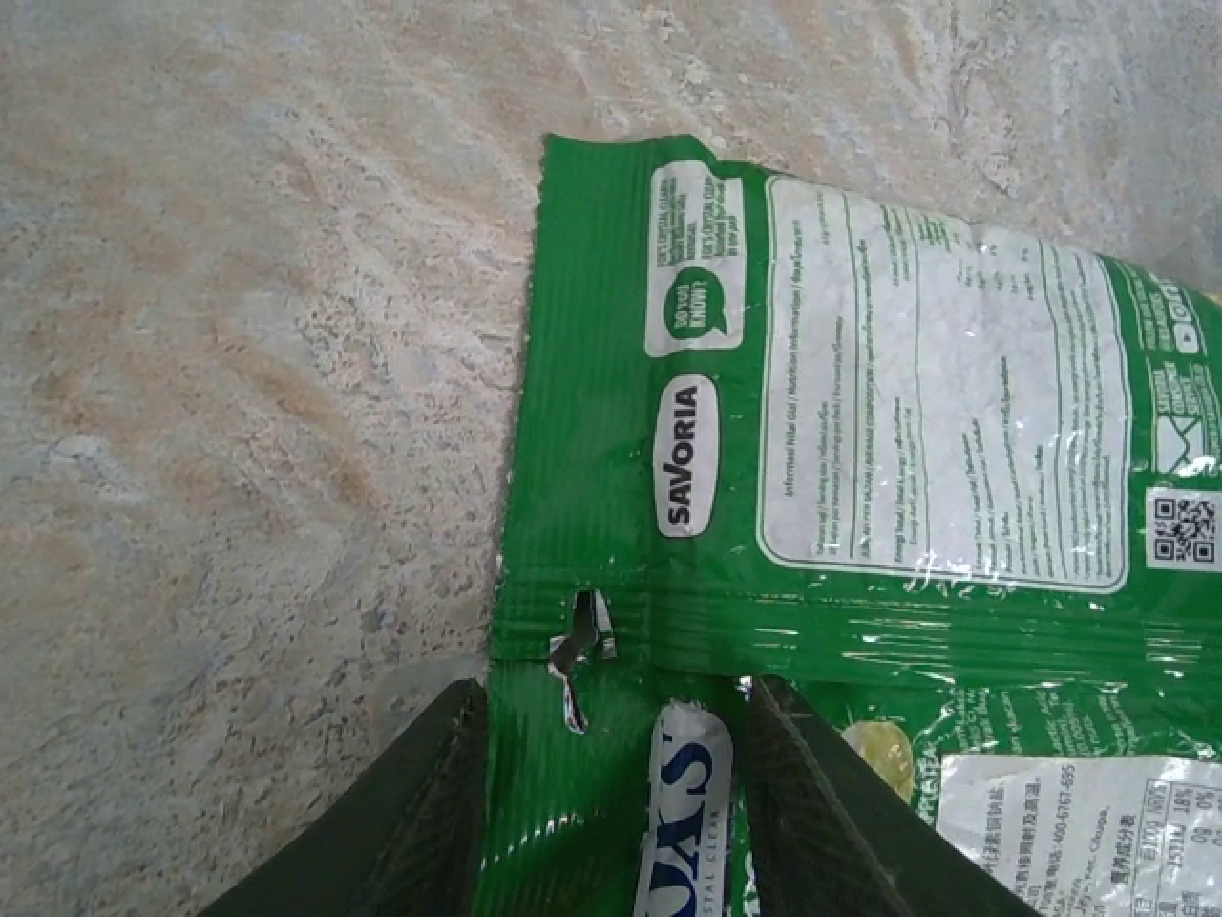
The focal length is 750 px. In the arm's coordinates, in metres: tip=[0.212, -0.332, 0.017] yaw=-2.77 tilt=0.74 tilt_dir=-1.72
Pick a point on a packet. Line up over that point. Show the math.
Packet: at (875, 453)
Spot straight below the gripper: (615, 718)
Offset right in the picture ~ 0.032 m
Offset up in the picture ~ 0.035 m
Picture right, in the arm's axes = (cos(yaw), sin(yaw)) = (cos(-2.77), sin(-2.77)) = (-0.932, -0.363)
Picture up, in the arm's axes = (-sin(yaw), cos(yaw)) = (0.363, -0.932)
Move = offset right * picture right + offset up * picture up = 0.032 * (-0.932, -0.363) + 0.035 * (0.363, -0.932) = (-0.017, -0.044) m
Target = tip + move = (0.212, -0.332) + (-0.017, -0.044) = (0.195, -0.376) m
Distance to move = sqrt((-0.017)**2 + (-0.044)**2) = 0.047 m
Lined up to begin with (within 0.02 m)? 0.047 >= 0.02, so no
